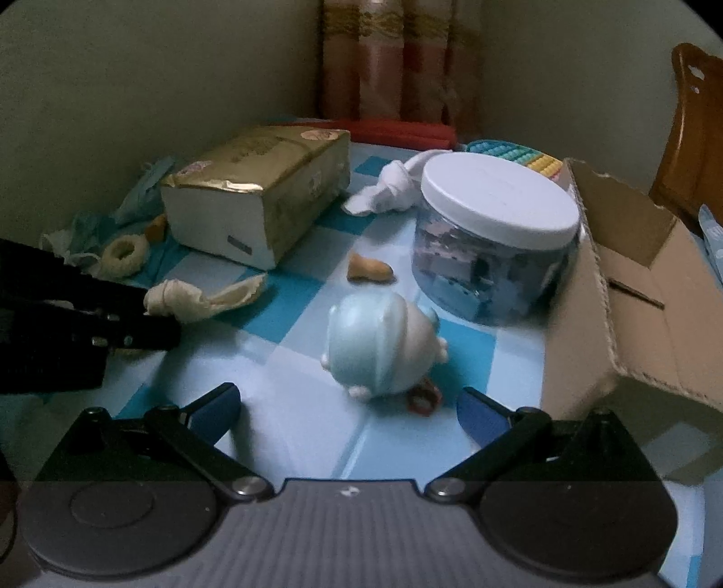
Prompt: State how much farther from the camera the open cardboard box located at x=633, y=271 is than pixel x=453, y=238. I need it in cm. No need to be exact. Format: JSON
Response: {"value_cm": 6}

Prompt: For this image, determine the depth of the white-lidded jar located at x=497, y=235. I need it in cm. No need to be exact. Format: JSON
Response: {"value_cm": 15}

Prompt: delta depth pixel x=260, y=110 vs pixel x=362, y=233, in cm? No need to be exact. Format: JSON
Response: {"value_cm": 21}

Prompt: which of pixel x=190, y=272 and pixel x=518, y=382 does the camera see from farther away
Format: JSON
Response: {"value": "pixel x=190, y=272"}

Prompt: How far off is pixel x=120, y=166 from whoever took this picture, in cm? No need to be exact. Format: JSON
Response: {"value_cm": 28}

Prompt: From the camera, how far is pixel x=506, y=64, in cm? No need to be exact. Format: JSON
Response: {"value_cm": 74}

